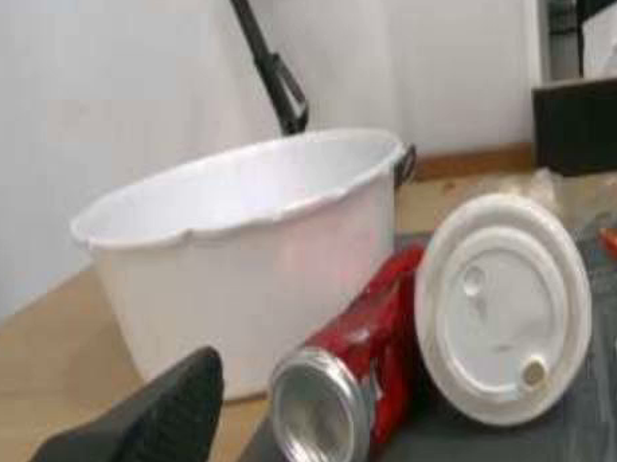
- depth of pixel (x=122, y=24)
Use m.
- 0.988 m
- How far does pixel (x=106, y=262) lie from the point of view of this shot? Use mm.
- 419 mm
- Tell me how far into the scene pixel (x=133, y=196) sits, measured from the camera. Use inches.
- 21.3 in
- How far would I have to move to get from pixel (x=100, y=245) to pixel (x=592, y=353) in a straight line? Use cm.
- 29.0 cm
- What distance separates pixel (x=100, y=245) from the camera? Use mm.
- 412 mm
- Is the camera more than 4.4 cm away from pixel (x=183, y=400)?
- yes
